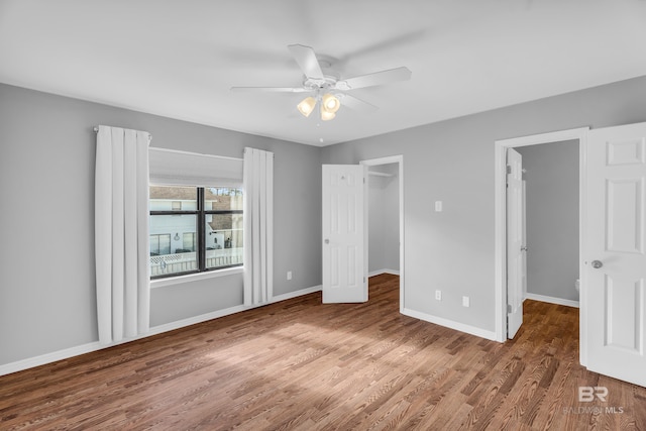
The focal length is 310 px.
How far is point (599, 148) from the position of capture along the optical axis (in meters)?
2.53

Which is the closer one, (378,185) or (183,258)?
(183,258)

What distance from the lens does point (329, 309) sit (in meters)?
4.34

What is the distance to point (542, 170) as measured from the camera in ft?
15.1

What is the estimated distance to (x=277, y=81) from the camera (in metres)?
2.56

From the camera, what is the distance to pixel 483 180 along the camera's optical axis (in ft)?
11.1

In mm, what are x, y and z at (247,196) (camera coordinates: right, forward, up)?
(-1034, 4227, 264)

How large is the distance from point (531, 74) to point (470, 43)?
831mm

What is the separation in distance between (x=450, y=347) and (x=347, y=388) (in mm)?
1316

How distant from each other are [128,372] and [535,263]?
5420 mm

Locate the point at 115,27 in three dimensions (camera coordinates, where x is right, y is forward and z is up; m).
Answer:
(-1.22, 1.81, 1.11)

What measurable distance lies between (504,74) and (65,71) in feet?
11.3

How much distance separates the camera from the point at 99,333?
3.05 meters

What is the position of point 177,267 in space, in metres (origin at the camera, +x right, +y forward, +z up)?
(-1.81, 3.82, -0.65)

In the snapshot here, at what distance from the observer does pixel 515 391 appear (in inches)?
93.1

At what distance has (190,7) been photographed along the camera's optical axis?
5.34 ft

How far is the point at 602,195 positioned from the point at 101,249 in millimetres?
4539

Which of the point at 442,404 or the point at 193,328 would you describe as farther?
the point at 193,328

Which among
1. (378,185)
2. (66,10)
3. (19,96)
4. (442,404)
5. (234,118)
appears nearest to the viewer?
(66,10)

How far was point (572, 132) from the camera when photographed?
2.80 meters

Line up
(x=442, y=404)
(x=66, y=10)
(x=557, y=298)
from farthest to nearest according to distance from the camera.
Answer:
(x=557, y=298) > (x=442, y=404) > (x=66, y=10)

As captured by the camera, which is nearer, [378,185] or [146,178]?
[146,178]

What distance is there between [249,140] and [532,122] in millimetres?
3371
